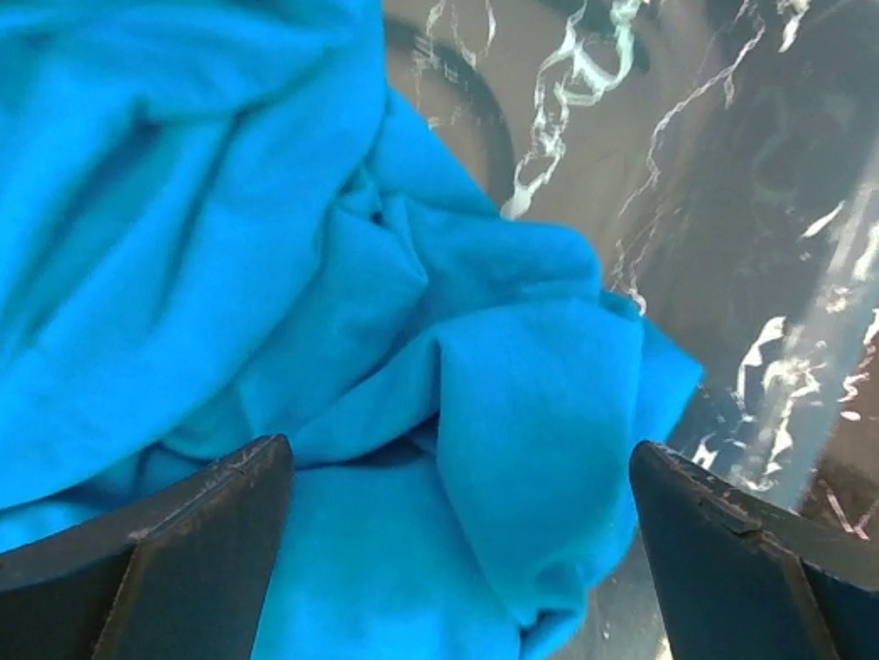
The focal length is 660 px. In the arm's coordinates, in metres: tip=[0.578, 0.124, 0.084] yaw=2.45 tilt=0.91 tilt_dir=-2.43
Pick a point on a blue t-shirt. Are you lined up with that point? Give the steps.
Blue t-shirt: at (179, 218)
Where the gripper would land if it went straight down: (461, 459)
Offset right in the image ≈ -0.066 m
Offset up in the image ≈ 0.057 m
Image right, in the arm's axes = (cos(yaw), sin(yaw)) = (cos(2.45), sin(2.45)) = (-0.770, 0.638)
Image up, in the arm's axes = (-sin(yaw), cos(yaw)) = (-0.638, -0.770)
Move = offset right × image right + offset up × image up = -0.066 × (-0.770, 0.638) + 0.057 × (-0.638, -0.770) = (0.014, -0.086) m
New position = tip + move = (0.578, 0.124) + (0.014, -0.086) = (0.592, 0.038) m
Length of the move = √(0.014² + (-0.086)²) = 0.087 m
Lined up (within 0.02 m)? 0.087 ≥ 0.02, so no
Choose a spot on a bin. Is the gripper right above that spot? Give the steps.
Bin: at (874, 166)
Where the gripper would land if it went straight down: (461, 459)
Offset right in the image ≈ 0.167 m
Offset up in the image ≈ 0.101 m
Image right, in the arm's axes = (cos(yaw), sin(yaw)) = (cos(2.45), sin(2.45)) = (-0.770, 0.638)
Image up, in the arm's axes = (-sin(yaw), cos(yaw)) = (-0.638, -0.770)
Move = offset right × image right + offset up × image up = 0.167 × (-0.770, 0.638) + 0.101 × (-0.638, -0.770) = (-0.193, 0.029) m
New position = tip + move = (0.578, 0.124) + (-0.193, 0.029) = (0.385, 0.153) m
Length of the move = √((-0.193)² + 0.029²) = 0.195 m
Lined up (within 0.02 m)? 0.195 ≥ 0.02, so no
